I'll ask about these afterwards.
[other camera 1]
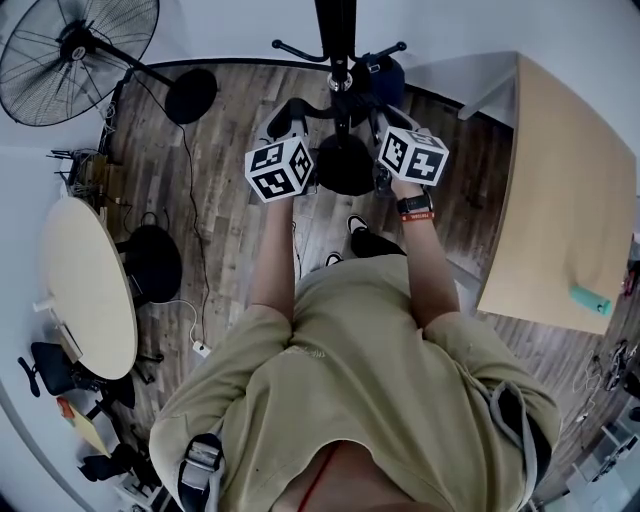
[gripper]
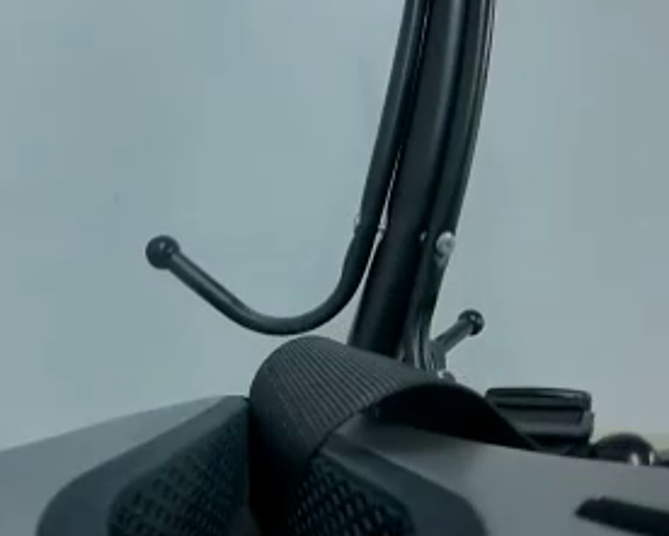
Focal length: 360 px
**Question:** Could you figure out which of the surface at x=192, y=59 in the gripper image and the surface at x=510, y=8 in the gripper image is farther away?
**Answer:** It would be the surface at x=510, y=8 in the gripper image.

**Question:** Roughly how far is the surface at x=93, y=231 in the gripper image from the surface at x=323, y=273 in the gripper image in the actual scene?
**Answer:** Around 52.6 cm.

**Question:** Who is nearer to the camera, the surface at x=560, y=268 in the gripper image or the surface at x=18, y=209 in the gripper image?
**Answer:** The surface at x=18, y=209 in the gripper image is closest.

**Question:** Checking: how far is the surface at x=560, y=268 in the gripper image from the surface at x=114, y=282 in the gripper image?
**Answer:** Around 112.4 cm.

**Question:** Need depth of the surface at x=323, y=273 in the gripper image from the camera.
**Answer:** 81.8 cm from the camera.

